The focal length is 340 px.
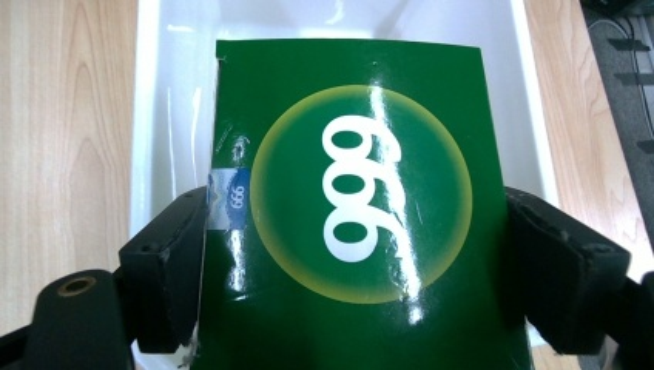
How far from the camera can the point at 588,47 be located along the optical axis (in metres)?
0.345

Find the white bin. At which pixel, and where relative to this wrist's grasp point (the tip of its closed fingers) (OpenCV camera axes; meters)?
[145,93], offset (-0.146, -0.076, 0.141)

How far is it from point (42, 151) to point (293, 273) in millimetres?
251

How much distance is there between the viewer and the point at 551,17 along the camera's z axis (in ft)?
1.123

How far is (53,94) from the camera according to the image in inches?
9.52

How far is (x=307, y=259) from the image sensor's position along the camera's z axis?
7.9 centimetres

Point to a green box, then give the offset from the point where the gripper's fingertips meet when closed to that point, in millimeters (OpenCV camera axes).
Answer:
[347, 202], offset (-4, -2, -30)

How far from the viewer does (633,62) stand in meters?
1.218

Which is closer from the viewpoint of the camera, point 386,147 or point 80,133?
point 386,147

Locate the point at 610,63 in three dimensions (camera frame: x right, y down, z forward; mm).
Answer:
(1018, -433, 1195)

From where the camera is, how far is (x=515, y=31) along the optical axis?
13.03 inches

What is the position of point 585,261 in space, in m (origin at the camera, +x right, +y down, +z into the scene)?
(0.049, 0.015, 0.063)

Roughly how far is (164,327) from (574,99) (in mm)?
399

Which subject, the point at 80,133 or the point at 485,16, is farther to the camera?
the point at 485,16

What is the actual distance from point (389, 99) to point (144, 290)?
72 mm

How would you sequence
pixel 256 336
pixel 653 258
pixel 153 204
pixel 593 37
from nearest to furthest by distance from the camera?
pixel 256 336 → pixel 153 204 → pixel 653 258 → pixel 593 37

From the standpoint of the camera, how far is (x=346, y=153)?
0.280 feet

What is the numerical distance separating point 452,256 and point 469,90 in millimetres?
45

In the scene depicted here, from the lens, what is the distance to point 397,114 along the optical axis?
88 millimetres
